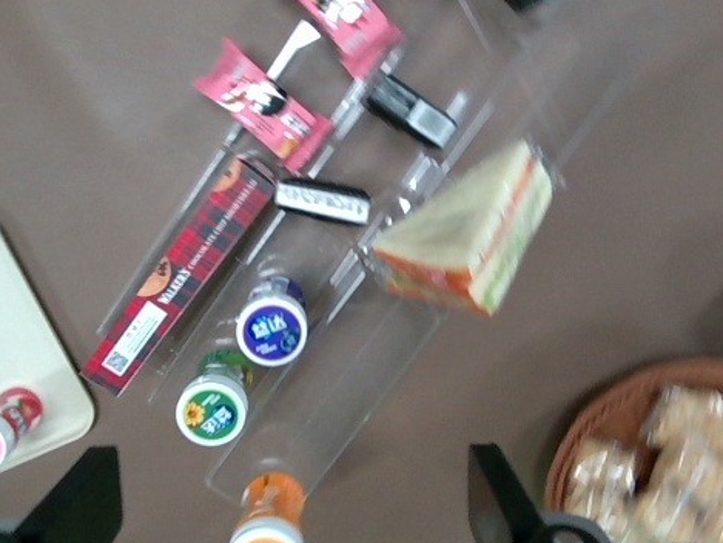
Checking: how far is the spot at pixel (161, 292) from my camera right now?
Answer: Roughly 0.503 meters from the viewpoint.
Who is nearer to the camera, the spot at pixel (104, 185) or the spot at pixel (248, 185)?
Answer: The spot at pixel (248, 185) sits closer.
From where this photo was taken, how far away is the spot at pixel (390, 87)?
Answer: Roughly 0.447 meters.
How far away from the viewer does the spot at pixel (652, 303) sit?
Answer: It's 0.653 meters away.
